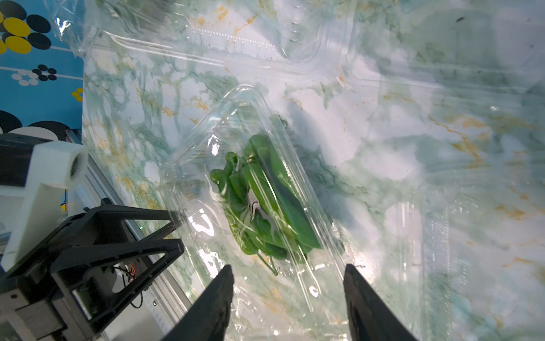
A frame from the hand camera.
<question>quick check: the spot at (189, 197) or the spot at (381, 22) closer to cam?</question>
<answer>the spot at (381, 22)</answer>
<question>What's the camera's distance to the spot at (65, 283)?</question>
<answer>5 inches</answer>
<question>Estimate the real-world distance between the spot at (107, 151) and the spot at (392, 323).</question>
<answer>19 inches</answer>
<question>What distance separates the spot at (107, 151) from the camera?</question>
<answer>14 inches</answer>
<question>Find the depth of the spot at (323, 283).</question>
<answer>7 inches</answer>
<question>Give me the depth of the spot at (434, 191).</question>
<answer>5 inches</answer>
